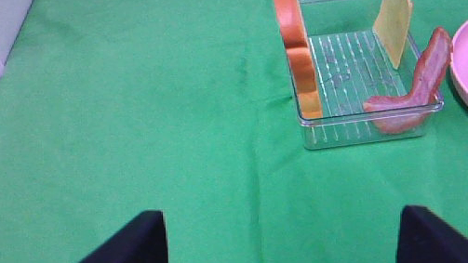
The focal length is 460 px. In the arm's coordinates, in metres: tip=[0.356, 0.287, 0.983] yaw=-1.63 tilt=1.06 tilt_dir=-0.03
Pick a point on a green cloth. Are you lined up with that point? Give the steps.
Green cloth: pixel (142, 98)
Where the gripper would land if lowered straight down: below the picture
Offset right in the picture ≈ -0.157 m
Offset up in the picture ≈ 0.286 m
Picture right, in the arm's axes = (cos(yaw), sin(yaw)) = (cos(-1.63), sin(-1.63)) = (-0.059, -0.998)
Picture up, in the arm's axes = (-sin(yaw), cos(yaw)) = (0.998, -0.059)
Move = offset right × picture right + offset up × picture up = -0.157 × (-0.059, -0.998) + 0.286 × (0.998, -0.059) = (0.295, 0.140) m
New position = tip + move = (0.356, 0.287) + (0.295, 0.140) = (0.651, 0.427) m
Distance to move = √(0.295² + 0.140²) = 0.327 m
Lined up (within 0.02 m)? 0.327 ≥ 0.02, so no
